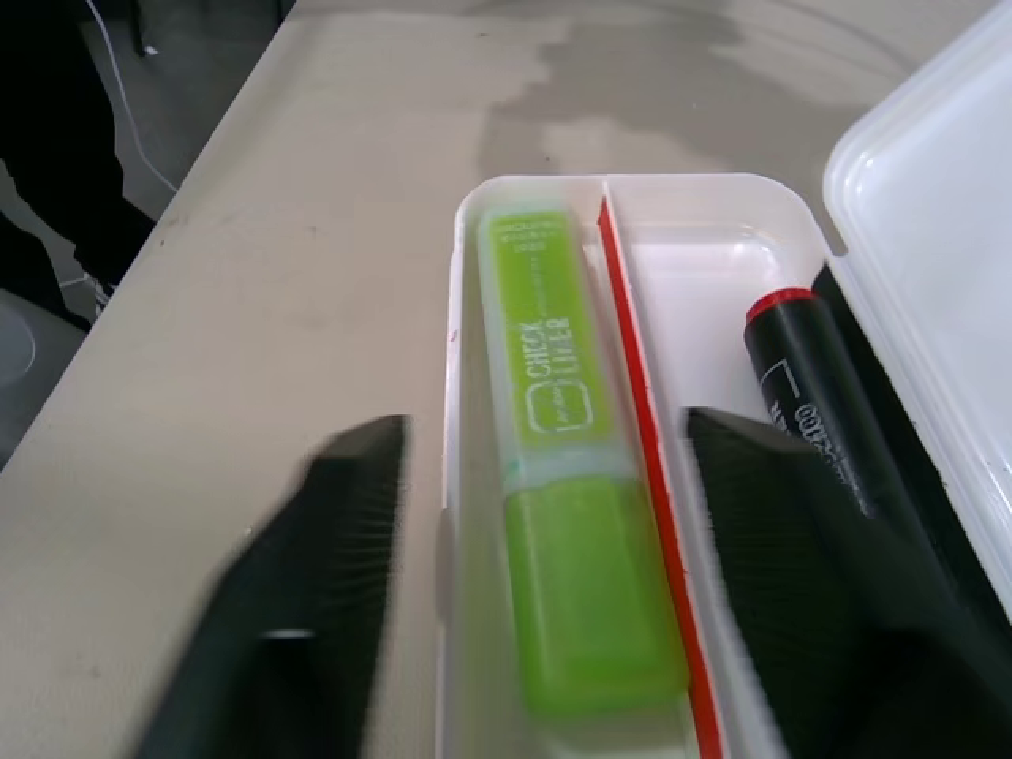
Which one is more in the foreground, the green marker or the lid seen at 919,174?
green marker

